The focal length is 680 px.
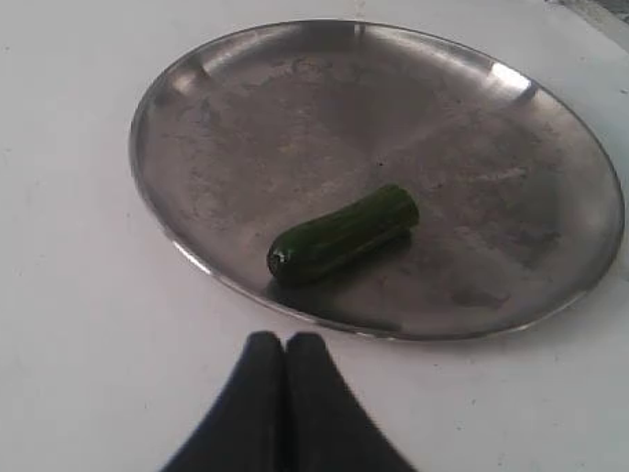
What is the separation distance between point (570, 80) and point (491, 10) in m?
0.106

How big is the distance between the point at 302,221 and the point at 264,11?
22.9cm

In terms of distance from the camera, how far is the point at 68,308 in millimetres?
286

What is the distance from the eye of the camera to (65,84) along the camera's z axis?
1.312ft

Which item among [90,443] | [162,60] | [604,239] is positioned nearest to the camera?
[90,443]

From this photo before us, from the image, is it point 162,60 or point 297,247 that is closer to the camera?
point 297,247

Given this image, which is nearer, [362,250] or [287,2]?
[362,250]

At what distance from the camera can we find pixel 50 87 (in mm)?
396

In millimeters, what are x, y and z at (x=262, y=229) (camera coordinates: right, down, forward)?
(-25, -3, 328)

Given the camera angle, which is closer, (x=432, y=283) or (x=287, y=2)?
(x=432, y=283)

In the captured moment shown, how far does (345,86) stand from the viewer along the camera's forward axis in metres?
0.418

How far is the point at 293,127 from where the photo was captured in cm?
38.2

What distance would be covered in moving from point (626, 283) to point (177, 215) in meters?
0.219

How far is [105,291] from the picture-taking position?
295 millimetres

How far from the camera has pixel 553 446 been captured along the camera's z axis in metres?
0.272

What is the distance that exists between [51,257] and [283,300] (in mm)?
107

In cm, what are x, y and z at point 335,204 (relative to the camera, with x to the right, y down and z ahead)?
(1.1, -1.6, 34.4)

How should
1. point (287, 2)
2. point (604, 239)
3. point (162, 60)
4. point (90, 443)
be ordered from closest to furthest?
point (90, 443)
point (604, 239)
point (162, 60)
point (287, 2)

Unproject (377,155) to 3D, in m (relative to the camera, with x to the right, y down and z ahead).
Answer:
(0.034, -0.044, 0.373)

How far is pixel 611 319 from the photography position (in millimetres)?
322

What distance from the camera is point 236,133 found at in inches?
14.65

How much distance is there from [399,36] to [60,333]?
30.4 cm

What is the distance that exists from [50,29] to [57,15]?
0.068ft
